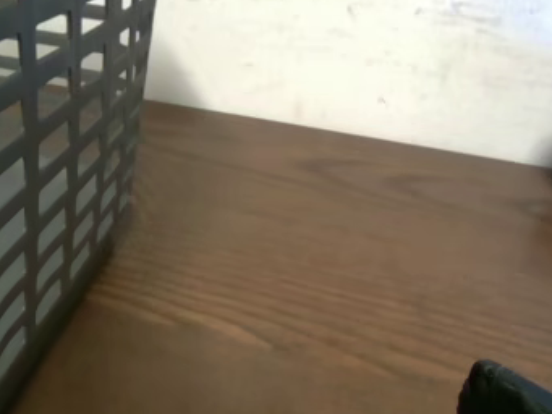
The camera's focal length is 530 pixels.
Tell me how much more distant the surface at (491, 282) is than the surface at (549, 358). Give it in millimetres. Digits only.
58
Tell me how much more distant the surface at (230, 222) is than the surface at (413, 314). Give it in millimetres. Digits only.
56
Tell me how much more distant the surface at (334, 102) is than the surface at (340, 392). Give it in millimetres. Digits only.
292
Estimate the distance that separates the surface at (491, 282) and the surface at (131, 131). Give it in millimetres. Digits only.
284
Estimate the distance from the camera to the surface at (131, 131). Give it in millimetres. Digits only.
311
